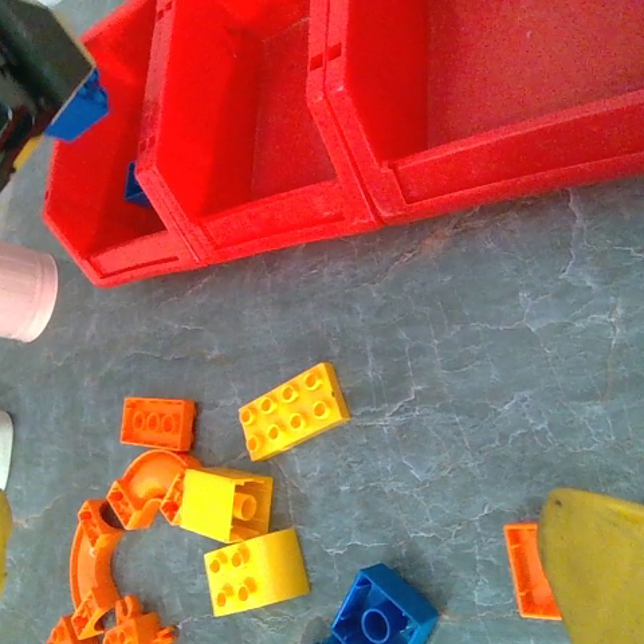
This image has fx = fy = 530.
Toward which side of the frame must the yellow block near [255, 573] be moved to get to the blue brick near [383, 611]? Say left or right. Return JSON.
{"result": "right"}
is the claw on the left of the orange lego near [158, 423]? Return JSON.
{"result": false}
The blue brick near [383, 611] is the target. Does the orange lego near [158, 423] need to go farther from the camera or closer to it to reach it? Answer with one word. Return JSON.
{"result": "closer"}
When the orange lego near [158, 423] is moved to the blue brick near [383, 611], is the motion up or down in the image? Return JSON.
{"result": "down"}
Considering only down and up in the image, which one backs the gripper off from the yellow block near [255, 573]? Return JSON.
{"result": "up"}
